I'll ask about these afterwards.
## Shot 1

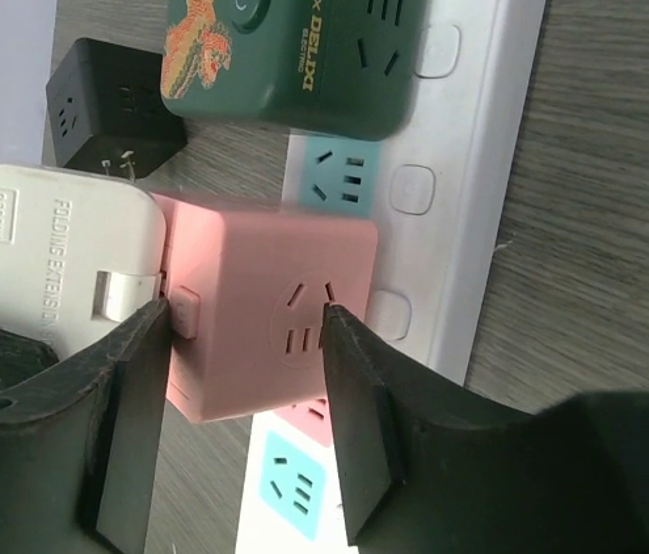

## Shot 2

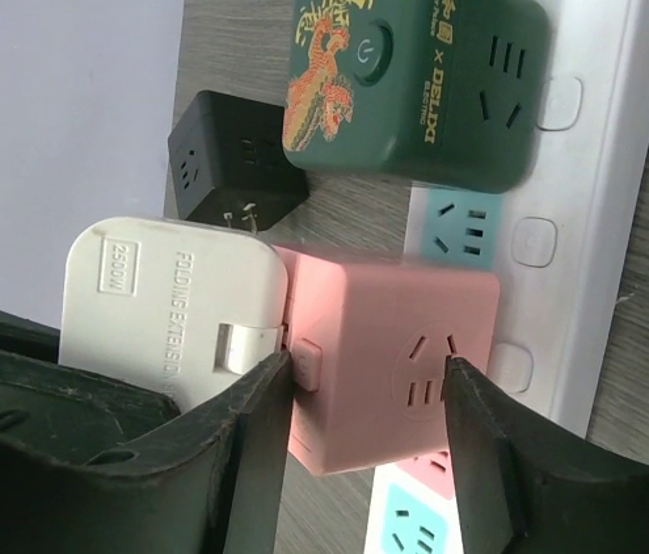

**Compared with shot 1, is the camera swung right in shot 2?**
no

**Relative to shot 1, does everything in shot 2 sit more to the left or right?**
right

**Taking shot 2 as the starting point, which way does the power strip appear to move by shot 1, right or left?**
left

